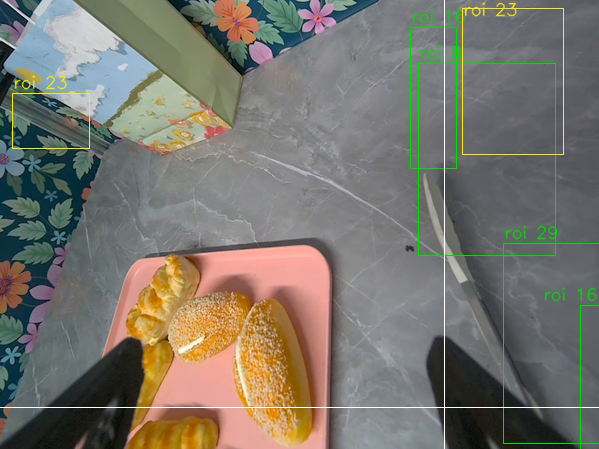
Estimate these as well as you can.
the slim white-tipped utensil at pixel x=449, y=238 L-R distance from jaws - 134mm to the right
